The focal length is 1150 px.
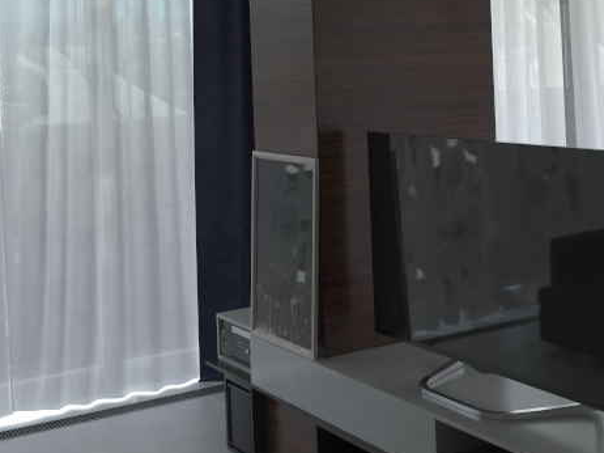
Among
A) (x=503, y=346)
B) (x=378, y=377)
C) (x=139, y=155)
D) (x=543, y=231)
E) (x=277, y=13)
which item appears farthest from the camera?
(x=139, y=155)

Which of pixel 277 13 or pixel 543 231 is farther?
pixel 277 13

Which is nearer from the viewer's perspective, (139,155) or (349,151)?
(349,151)

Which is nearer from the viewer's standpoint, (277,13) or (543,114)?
(277,13)

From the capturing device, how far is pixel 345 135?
13.5ft

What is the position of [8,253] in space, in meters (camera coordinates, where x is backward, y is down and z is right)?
(-5.33, 0.10, -1.28)

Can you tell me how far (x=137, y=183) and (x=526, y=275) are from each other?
2650 mm

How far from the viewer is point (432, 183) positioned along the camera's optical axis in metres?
3.74

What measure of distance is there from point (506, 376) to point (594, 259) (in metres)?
0.56

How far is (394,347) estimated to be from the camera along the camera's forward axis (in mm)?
4274

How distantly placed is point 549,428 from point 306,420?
126 cm

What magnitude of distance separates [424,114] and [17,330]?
2210 mm

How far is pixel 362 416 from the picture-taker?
3.89 m

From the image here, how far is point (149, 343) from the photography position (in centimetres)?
568

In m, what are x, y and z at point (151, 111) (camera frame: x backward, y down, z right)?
(-5.51, -0.54, -0.71)

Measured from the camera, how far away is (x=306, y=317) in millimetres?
4211

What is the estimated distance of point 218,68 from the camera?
5687 mm

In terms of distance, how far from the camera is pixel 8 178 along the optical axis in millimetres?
5279

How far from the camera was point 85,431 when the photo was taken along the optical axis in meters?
5.24

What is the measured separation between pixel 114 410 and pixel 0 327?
634mm

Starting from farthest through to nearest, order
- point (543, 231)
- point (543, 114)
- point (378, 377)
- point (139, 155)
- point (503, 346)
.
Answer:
point (139, 155) → point (543, 114) → point (378, 377) → point (503, 346) → point (543, 231)

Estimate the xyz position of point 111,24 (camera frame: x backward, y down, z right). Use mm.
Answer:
(-5407, -939, -886)

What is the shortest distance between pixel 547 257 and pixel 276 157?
136 cm
